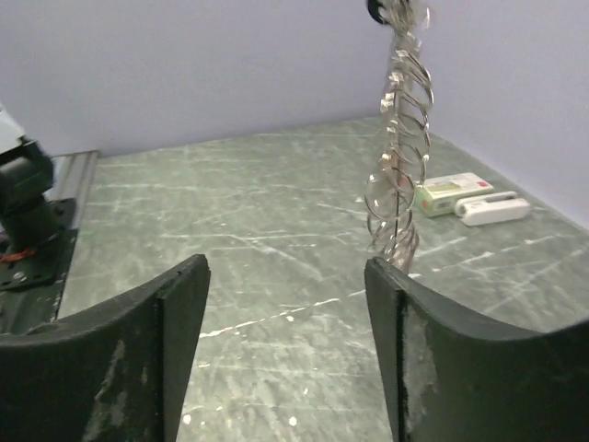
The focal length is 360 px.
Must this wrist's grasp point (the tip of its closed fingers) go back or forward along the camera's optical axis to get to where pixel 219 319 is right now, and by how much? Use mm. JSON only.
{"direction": "forward", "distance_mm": 258}

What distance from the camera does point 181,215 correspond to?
571 millimetres

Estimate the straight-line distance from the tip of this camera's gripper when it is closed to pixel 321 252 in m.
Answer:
0.349

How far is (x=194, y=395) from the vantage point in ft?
1.110

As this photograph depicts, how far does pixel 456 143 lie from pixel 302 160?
1.107 ft

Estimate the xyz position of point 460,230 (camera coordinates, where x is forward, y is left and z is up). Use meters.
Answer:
(0.529, -0.233, -0.018)

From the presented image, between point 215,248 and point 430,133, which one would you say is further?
point 430,133

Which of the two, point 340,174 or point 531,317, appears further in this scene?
point 340,174

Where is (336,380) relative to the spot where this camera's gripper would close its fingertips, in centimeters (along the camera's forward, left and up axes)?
(19.9, -3.7, -14.0)

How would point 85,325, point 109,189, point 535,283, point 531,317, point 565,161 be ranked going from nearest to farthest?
point 85,325 → point 531,317 → point 535,283 → point 565,161 → point 109,189

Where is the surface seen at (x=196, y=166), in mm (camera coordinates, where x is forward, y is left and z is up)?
(704, 204, 102)

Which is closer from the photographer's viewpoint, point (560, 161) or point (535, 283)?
point (535, 283)

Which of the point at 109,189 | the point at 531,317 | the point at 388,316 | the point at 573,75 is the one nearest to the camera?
the point at 388,316

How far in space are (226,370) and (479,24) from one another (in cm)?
70.8

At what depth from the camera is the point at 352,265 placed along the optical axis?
47.4cm

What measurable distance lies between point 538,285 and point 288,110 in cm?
61.3

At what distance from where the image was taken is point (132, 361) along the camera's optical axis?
77 mm

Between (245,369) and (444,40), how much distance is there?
2.404ft

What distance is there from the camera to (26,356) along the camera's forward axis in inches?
1.87

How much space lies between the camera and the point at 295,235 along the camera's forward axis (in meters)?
0.527

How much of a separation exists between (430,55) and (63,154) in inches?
31.84

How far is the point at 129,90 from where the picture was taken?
27.82 inches

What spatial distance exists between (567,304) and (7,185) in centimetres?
67.1

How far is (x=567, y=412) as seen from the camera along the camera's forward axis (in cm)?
4.0

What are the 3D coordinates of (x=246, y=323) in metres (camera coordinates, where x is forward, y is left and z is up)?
(0.404, 0.062, -0.117)

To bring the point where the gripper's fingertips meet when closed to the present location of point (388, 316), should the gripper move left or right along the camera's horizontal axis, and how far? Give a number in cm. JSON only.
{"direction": "right", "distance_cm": 2.7}

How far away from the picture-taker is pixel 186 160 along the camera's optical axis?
2.372ft
